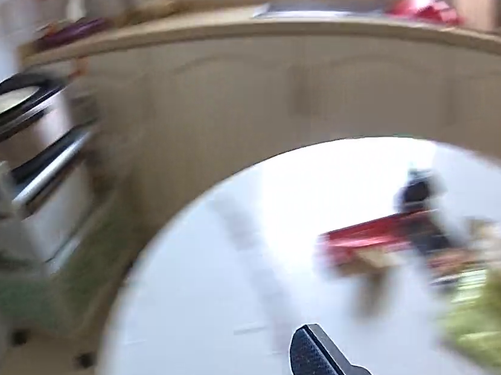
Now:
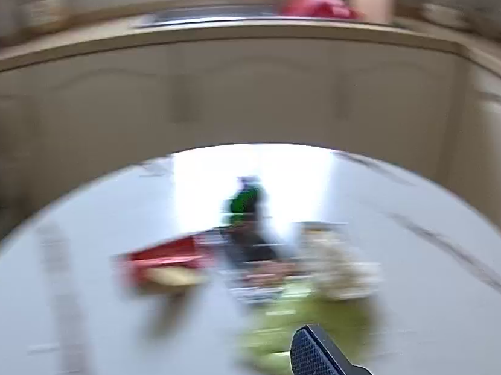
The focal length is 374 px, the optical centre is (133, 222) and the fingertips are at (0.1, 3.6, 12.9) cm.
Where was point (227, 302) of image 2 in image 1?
[420, 286]
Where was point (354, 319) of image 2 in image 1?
out of view
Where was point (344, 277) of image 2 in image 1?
out of view
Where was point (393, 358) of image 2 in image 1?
out of view
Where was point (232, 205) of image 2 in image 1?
[406, 195]
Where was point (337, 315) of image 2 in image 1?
out of view
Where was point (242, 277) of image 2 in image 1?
[428, 263]
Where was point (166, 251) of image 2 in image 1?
[362, 233]
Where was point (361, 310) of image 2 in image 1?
out of view
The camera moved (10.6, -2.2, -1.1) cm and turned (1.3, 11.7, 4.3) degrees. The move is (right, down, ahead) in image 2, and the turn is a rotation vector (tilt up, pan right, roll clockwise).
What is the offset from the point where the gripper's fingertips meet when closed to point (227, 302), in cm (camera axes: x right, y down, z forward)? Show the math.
Same point in image 1: (420, 286)
Lens distortion: too large to triangulate
Depth ≈ 27.6 cm
Right of the camera ≈ 7.3 cm
Down from the camera ≈ 6.2 cm
Offset = (right, down, depth) - fingertips = (7.3, 6.2, 27.6) - (0.1, 3.6, 12.9) = (7.2, 2.6, 14.7) cm
Would closing now pinch that exact spot? no
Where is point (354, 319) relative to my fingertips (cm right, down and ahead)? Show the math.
Same point in image 1: out of view, so can't triangulate
Depth ≈ 23.2 cm
Right of the camera ≈ 16.2 cm
Down from the camera ≈ 7.1 cm
Offset = (right, down, depth) - fingertips = (16.2, 7.1, 23.2) - (0.1, 3.6, 12.9) = (16.1, 3.5, 10.3) cm
Would closing now pinch that exact spot? no
